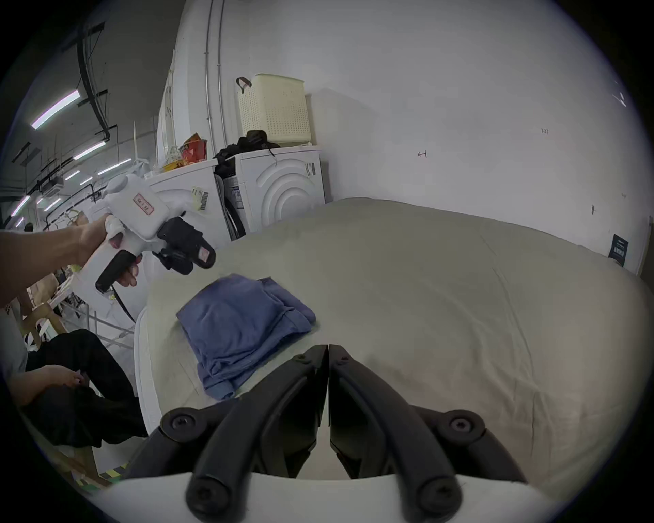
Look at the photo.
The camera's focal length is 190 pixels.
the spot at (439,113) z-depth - 63.2 cm
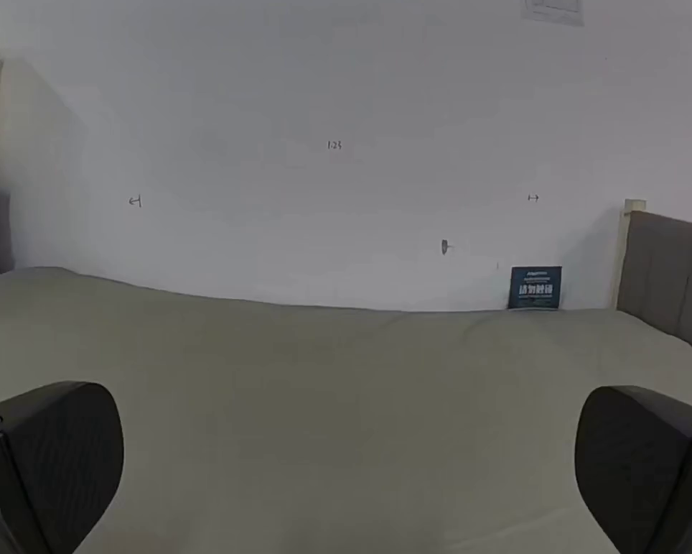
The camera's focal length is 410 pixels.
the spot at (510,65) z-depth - 101.8 cm
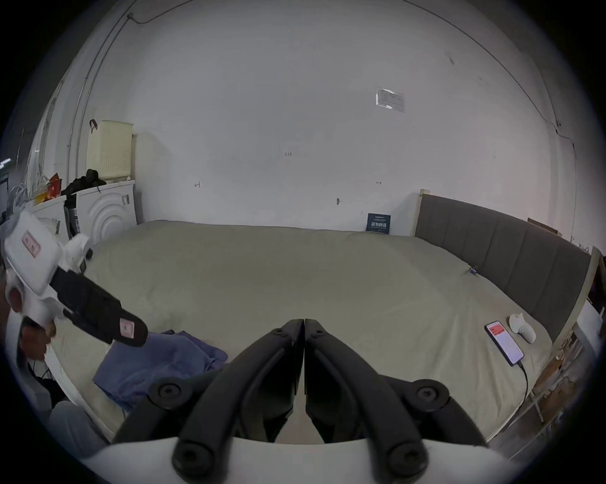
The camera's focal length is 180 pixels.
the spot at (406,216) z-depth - 115.9 cm
